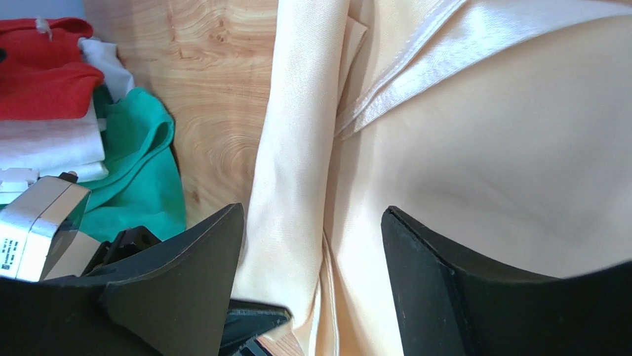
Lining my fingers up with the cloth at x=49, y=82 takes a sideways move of 246 millimeters left.
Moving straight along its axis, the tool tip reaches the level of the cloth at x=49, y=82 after 173 millimeters.
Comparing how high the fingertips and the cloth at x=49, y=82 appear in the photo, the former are lower.
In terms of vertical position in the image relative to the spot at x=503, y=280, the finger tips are further up.
